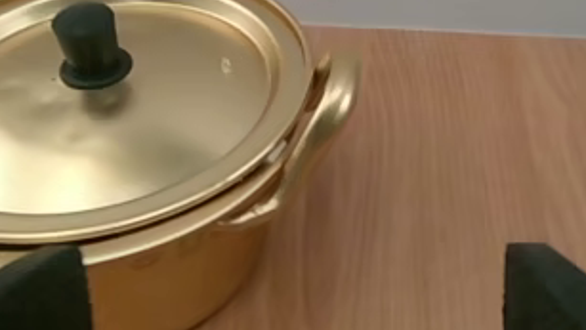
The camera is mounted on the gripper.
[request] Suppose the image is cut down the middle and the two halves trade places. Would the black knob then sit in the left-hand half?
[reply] No
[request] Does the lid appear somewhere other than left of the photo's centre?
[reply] No
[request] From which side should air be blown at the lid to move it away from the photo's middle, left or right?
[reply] Right
